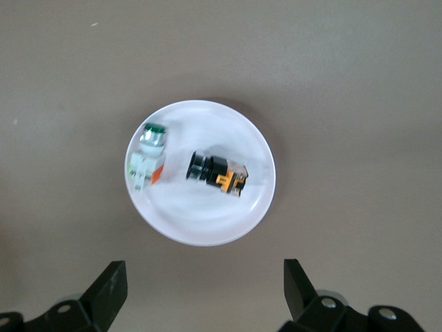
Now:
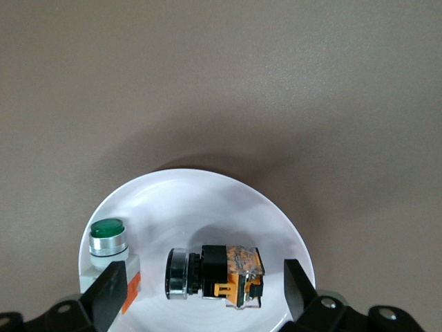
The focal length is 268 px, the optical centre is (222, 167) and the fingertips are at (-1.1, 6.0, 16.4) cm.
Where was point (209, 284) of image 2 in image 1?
[215, 174]
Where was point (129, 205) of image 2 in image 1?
[170, 118]
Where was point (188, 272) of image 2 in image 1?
[204, 166]
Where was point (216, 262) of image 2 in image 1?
[221, 164]
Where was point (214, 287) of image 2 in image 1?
[217, 177]
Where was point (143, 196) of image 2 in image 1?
[181, 115]
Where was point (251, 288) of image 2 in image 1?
[237, 184]
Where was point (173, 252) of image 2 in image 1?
[195, 152]
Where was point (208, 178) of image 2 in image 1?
[227, 113]
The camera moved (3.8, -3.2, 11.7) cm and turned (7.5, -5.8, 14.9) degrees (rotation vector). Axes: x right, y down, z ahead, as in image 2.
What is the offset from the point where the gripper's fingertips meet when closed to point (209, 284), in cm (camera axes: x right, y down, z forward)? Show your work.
Same point in image 1: (215, 174)
Lens distortion: small
Without the rotation = (215, 174) rotated by (-7.5, 5.8, -14.9) degrees = (249, 207)
Shift in y = 207 - 284 = -77 px
Pixels from centre = 207 - 167 = 40 px
Depth = (focal length * move down - pixels from centre * move ahead) / shift = (268 * (-3.2) - 40 * 11.7) / (-77) = (-857.6 - 468) / (-77) = -1325.6 / (-77) = 17.2 cm
Right of the camera = (x - centre x) * depth / focal length = (209 - 222) * 17.2 / 268 = -0.8 cm
Down from the camera = (y - centre y) * depth / focal length = (284 - 167) * 17.2 / 268 = 7.5 cm
From the fingertips = (right, down, depth) - fingertips = (-0.8, 7.5, 17.2) - (-1.1, 6.0, 16.4) = (0.3, 1.5, 0.8) cm
Between the fingers? maybe
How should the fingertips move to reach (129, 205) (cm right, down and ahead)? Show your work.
Same point in image 1: (170, 118)
Lens distortion: small
Without the rotation = (170, 118) rotated by (-7.5, 5.8, -14.9) degrees = (192, 165)
Shift in x = 192 - 129 = 63 px
Pixels from centre = 192 - 222 = -30 px
Depth = (focal length * move right - pixels from centre * move ahead) / shift = (268 * 3.8 - (-30) * 11.7) / 63 = (1018.4 - (-351)) / 63 = 1369.4 / 63 = 21.7 cm
Right of the camera = (x - centre x) * depth / focal length = (129 - 222) * 21.7 / 268 = -7.5 cm
Down from the camera = (y - centre y) * depth / focal length = (205 - 167) * 21.7 / 268 = 3.1 cm
From the fingertips = (right, down, depth) - fingertips = (-7.5, 3.1, 21.7) - (-1.1, 6.0, 16.4) = (-6.4, -2.9, 5.3) cm
Between the fingers? no
